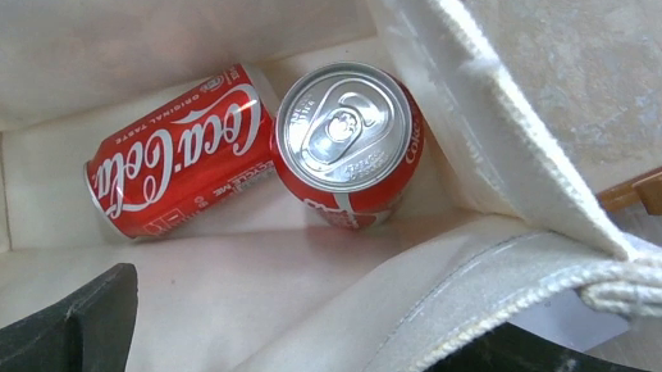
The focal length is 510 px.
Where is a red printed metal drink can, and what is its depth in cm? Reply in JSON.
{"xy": [348, 135], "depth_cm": 20.5}
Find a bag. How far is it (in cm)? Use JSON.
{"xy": [55, 13], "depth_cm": 26.1}
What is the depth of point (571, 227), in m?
0.080
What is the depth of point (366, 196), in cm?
20.6
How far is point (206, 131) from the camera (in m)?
0.267
